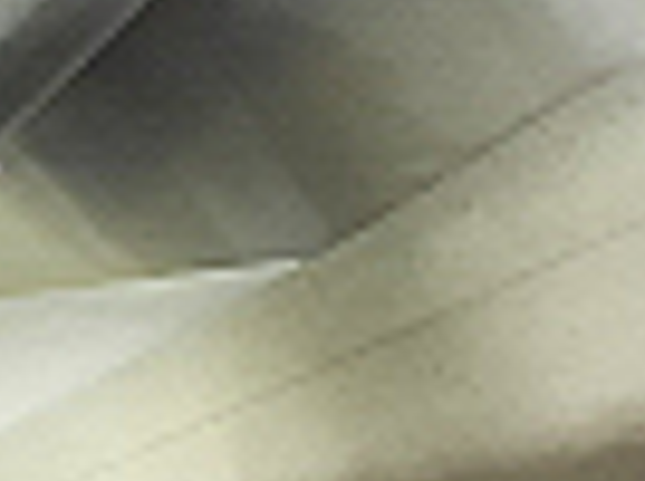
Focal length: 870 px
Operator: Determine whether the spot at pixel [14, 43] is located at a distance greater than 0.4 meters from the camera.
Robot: no
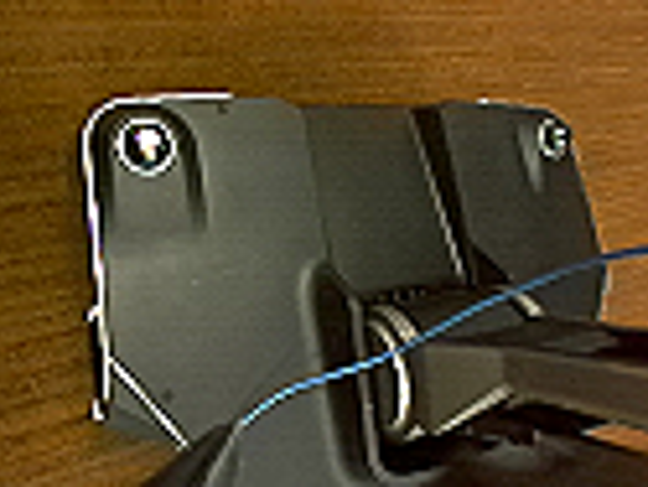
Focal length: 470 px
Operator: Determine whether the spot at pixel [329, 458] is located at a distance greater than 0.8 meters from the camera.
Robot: no
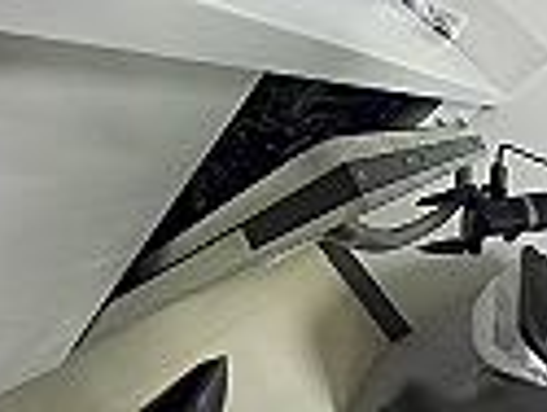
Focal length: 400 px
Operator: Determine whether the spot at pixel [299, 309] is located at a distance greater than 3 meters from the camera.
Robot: no
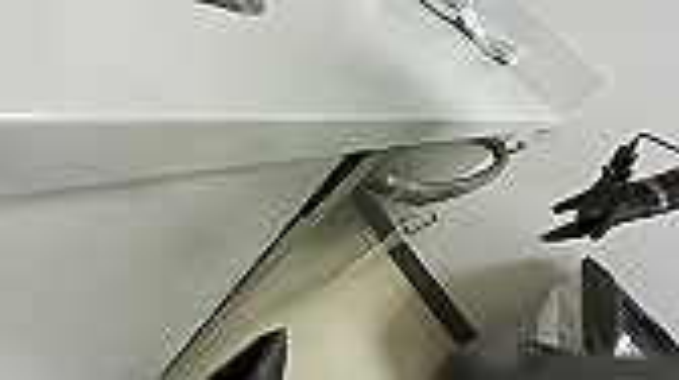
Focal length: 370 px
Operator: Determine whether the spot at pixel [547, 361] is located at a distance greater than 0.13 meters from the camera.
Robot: no
